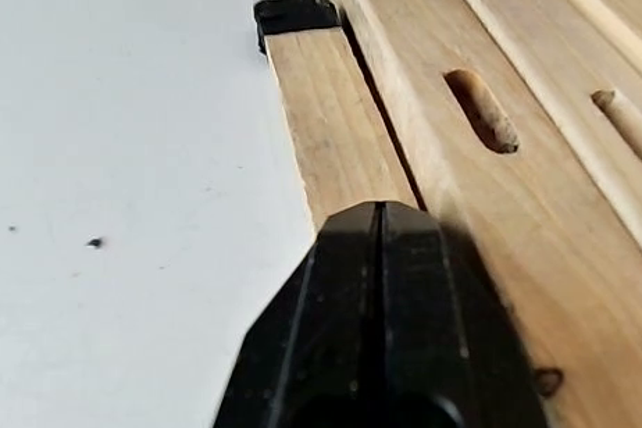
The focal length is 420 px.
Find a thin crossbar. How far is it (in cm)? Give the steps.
Location: (332, 122)
Opposite edges: (286, 119), (375, 92)
Apparent size = √((375 - 286)² + (119 - 92)²) = 93 px
Actual size ≈ 2.6 cm
Distance = focal length · actual size / apparent size = 420 · 2.6 / 93 = 11.7 cm
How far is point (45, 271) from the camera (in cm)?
9.0
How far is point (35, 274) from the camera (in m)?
0.090
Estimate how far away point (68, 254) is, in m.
0.093
